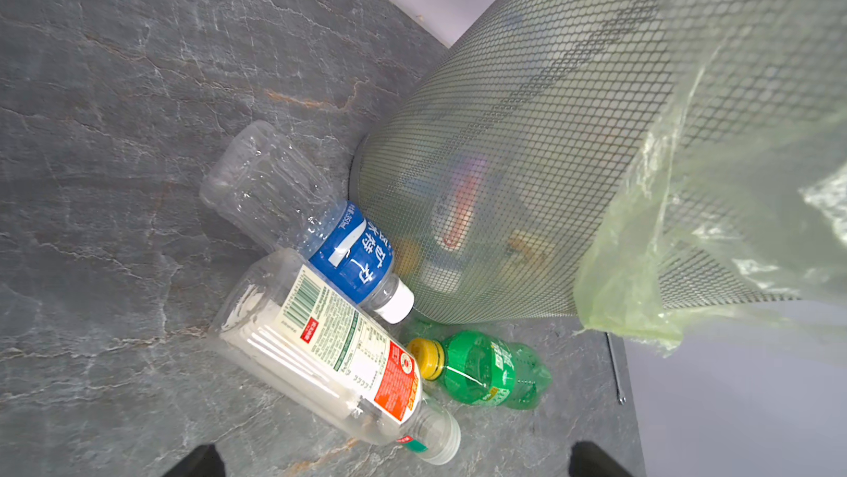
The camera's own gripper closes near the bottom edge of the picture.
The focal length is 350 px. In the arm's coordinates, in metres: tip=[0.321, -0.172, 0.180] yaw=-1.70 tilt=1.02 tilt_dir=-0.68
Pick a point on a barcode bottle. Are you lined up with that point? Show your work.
Barcode bottle: pixel (336, 359)
Going straight down, the gripper lands at: (213, 430)
Gap right in the picture ≈ 0.041 m
Gap up in the picture ≈ 0.037 m
Picture right, in the arm's axes = (cos(yaw), sin(yaw)) = (cos(-1.70), sin(-1.70)) = (-0.129, -0.992)
Picture up, in the arm's axes = (-sin(yaw), cos(yaw)) = (0.992, -0.129)
Move = gap right × picture right + gap up × picture up = 0.041 × (-0.129, -0.992) + 0.037 × (0.992, -0.129) = (0.031, -0.045) m
Target = tip + move = (0.321, -0.172) + (0.031, -0.045) = (0.352, -0.217) m
Length of the move = √(0.031² + (-0.045)²) = 0.055 m
Lined up (within 0.02 m)? 0.055 ≥ 0.02, so no
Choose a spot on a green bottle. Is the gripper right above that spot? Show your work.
Green bottle: pixel (488, 369)
Going straight down, the gripper lands at: (213, 430)
Gap right in the picture ≈ 0.201 m
Gap up in the picture ≈ 0.039 m
Picture right, in the arm's axes = (cos(yaw), sin(yaw)) = (cos(-1.70), sin(-1.70)) = (-0.129, -0.992)
Picture up, in the arm's axes = (-sin(yaw), cos(yaw)) = (0.992, -0.129)
Move = gap right × picture right + gap up × picture up = 0.201 × (-0.129, -0.992) + 0.039 × (0.992, -0.129) = (0.013, -0.204) m
Target = tip + move = (0.321, -0.172) + (0.013, -0.204) = (0.334, -0.376) m
Length of the move = √(0.013² + (-0.204)²) = 0.204 m
Lined up (within 0.02 m)? 0.204 ≥ 0.02, so no
